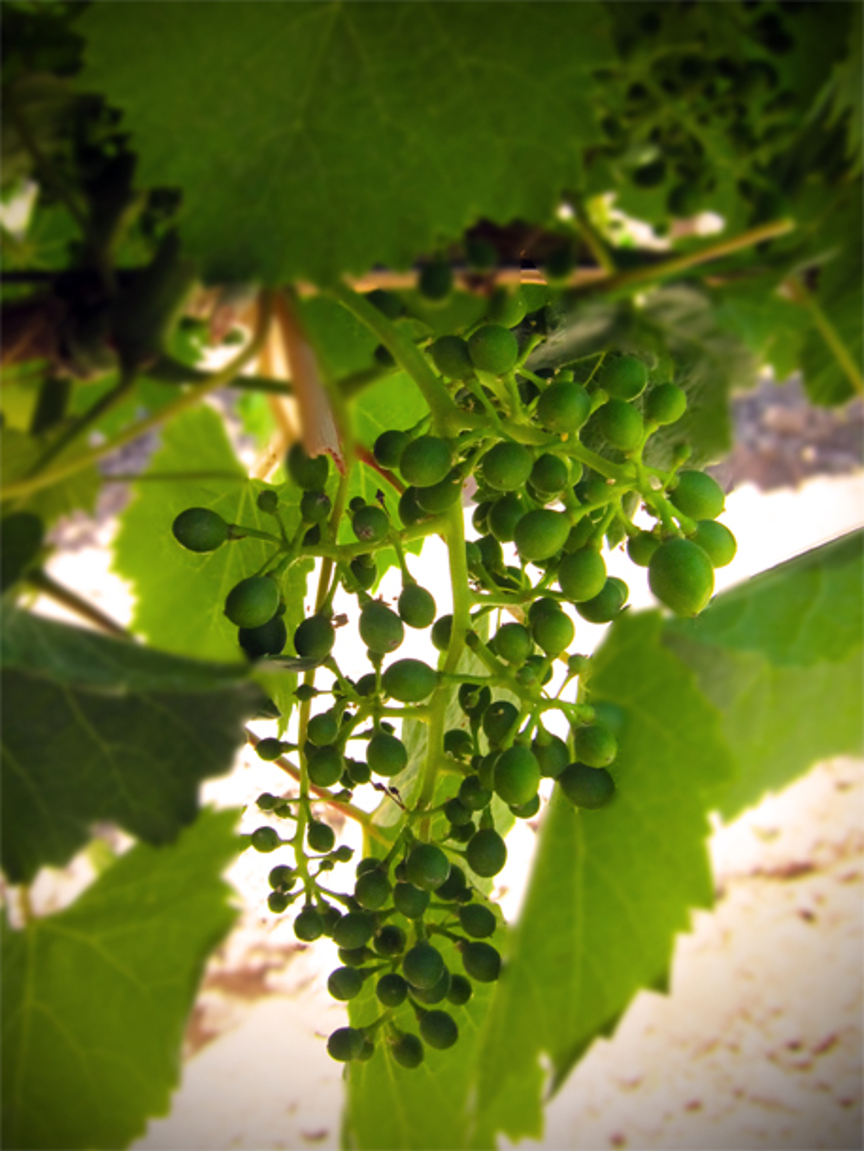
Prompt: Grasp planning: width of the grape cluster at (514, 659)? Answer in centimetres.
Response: 9

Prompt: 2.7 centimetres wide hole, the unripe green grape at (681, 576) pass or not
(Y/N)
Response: Y

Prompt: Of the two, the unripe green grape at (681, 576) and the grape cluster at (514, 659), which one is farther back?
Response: grape cluster

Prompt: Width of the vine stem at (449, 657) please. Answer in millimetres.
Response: 3

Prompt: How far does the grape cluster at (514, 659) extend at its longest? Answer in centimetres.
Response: 13

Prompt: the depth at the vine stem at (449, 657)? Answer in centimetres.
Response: 26

